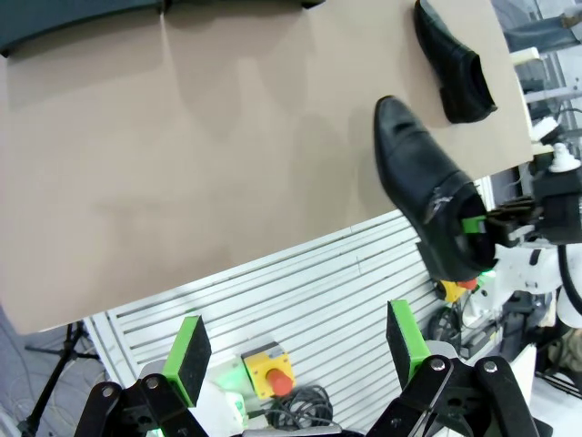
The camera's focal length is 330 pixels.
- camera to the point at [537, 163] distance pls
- about 2.015 metres
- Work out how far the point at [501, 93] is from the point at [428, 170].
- about 0.539 metres
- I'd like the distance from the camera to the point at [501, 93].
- about 0.684 metres
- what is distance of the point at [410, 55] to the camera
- about 0.542 metres
